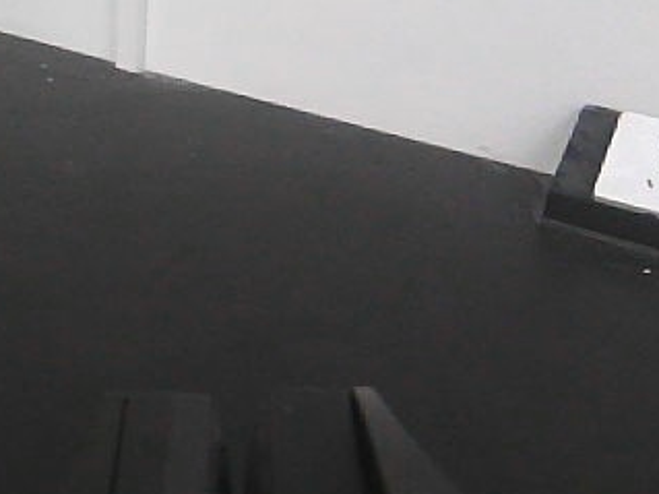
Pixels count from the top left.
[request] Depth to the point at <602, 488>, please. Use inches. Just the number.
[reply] 21.5
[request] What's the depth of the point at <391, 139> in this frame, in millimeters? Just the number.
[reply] 927
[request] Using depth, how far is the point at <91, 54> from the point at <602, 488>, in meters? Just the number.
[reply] 0.700
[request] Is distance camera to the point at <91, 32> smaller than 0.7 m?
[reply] Nope
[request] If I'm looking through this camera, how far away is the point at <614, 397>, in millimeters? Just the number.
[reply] 620
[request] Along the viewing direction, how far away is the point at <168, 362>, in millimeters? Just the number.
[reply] 585
